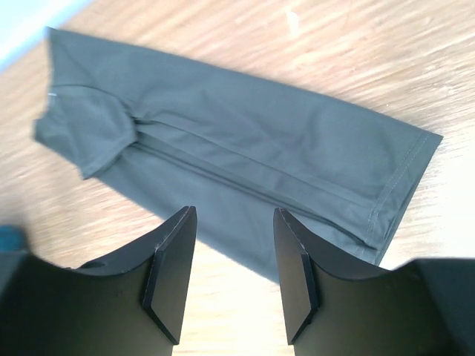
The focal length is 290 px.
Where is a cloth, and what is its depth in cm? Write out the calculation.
Location: (177, 131)
Edges: (198, 226), (248, 75)
Span in pixels = sqrt((248 - 198)^2 + (226 - 75)^2) = 159 px
True span: about 20.9 cm
Distance = focal length * true span / span in pixels = 290 * 20.9 / 159 = 38.1 cm
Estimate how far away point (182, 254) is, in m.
0.116
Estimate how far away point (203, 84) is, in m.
0.384
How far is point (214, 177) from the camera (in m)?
0.388
